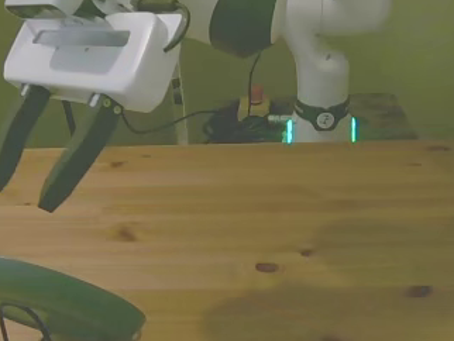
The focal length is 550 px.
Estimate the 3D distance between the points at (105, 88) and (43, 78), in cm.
8.8
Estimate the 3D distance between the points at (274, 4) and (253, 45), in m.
0.045
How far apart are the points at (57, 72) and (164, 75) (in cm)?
10.5
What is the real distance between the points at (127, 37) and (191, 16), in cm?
13.4
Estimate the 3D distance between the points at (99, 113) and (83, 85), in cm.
3.1
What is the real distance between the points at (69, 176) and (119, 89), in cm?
8.3
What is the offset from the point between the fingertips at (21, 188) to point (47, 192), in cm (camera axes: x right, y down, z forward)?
3.4, 0.3, -3.4
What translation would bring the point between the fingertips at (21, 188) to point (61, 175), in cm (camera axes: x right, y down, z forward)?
4.4, -1.0, -3.1
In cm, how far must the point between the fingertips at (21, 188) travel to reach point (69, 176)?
5.5
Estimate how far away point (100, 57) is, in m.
0.444
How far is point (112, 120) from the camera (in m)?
0.447
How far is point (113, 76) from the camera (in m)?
0.423
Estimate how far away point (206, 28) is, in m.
0.559
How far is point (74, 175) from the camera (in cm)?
44.1
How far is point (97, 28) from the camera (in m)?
0.467
